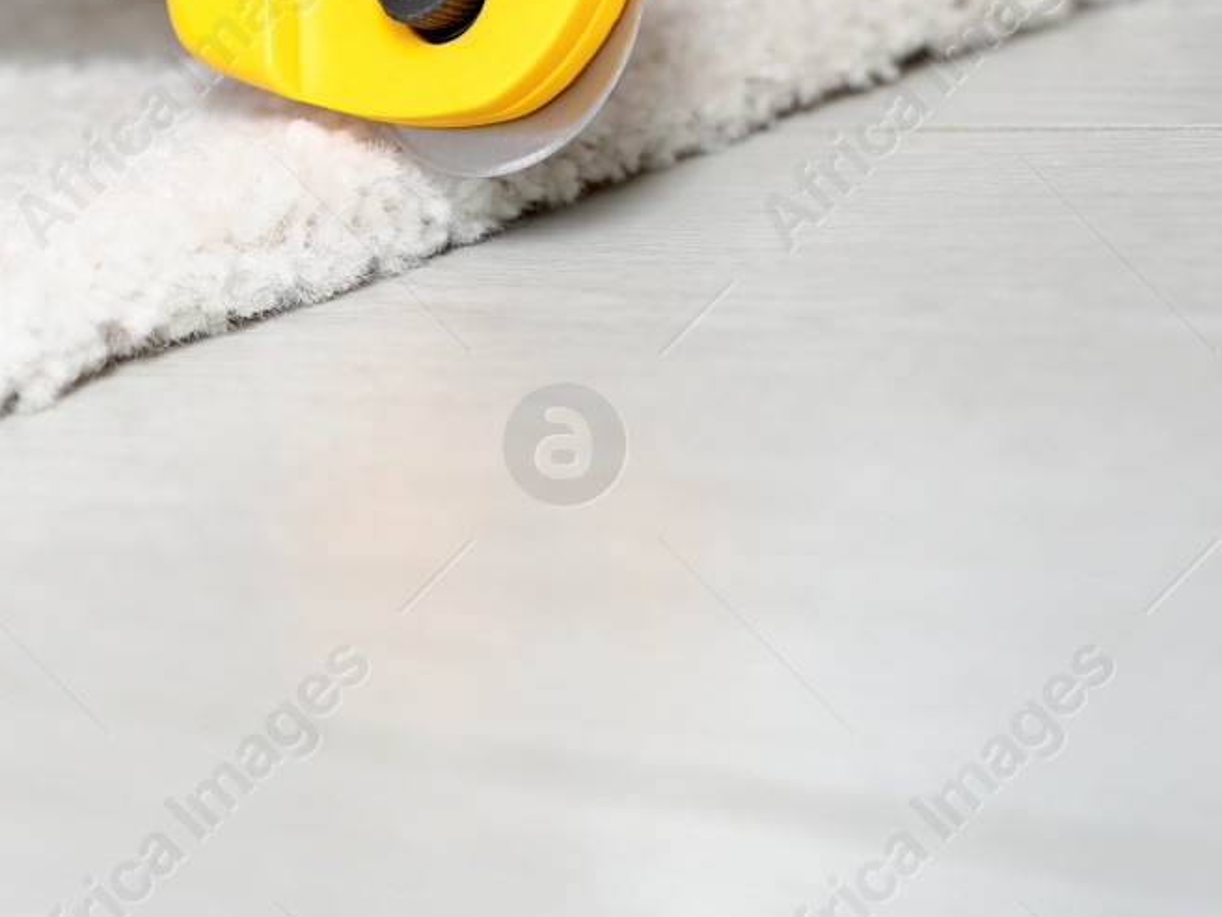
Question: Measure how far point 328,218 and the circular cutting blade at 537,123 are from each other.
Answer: Just about 3.7 cm.

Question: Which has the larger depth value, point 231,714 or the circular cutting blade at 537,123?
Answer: The circular cutting blade at 537,123.

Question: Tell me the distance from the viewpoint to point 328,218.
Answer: Point 328,218 sits about 45.2 cm away.

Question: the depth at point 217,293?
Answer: 43.7 cm or so.

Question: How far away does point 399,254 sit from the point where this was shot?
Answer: 46.1 cm, roughly.

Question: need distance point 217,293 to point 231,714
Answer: Estimated: 11.6 cm.

